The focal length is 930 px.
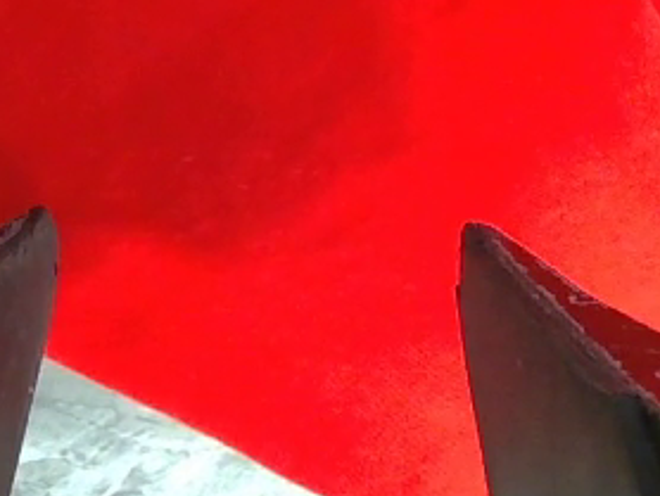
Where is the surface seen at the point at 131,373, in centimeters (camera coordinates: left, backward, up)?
(3.8, -18.2, -2.4)

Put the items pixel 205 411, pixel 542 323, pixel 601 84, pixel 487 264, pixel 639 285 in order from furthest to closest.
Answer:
pixel 639 285 > pixel 205 411 > pixel 601 84 > pixel 487 264 > pixel 542 323

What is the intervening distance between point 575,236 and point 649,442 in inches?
5.11

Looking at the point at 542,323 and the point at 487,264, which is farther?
the point at 487,264

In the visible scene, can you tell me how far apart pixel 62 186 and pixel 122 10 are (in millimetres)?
32

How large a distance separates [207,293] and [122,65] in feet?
0.171

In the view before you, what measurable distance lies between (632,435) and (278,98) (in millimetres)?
92

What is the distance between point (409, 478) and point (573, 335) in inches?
5.78

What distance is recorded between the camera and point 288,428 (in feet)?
0.690

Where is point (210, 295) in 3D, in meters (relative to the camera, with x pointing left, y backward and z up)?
(0.023, -0.176, -0.009)

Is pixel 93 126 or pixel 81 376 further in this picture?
pixel 81 376

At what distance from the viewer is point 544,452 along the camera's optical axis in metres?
0.104

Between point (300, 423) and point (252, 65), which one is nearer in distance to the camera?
point (252, 65)

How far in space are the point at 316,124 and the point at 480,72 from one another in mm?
31

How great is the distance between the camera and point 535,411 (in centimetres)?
10.8

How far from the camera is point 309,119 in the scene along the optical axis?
158mm

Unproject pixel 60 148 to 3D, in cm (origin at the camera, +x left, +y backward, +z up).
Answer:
(4.2, -14.4, 1.6)

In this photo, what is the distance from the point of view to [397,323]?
0.654 feet

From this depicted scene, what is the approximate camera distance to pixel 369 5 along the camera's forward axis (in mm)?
148

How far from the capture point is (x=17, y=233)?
0.438 feet

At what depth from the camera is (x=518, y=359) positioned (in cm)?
11.5

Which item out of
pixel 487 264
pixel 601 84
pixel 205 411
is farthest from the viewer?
pixel 205 411

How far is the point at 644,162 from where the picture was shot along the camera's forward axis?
0.192 metres
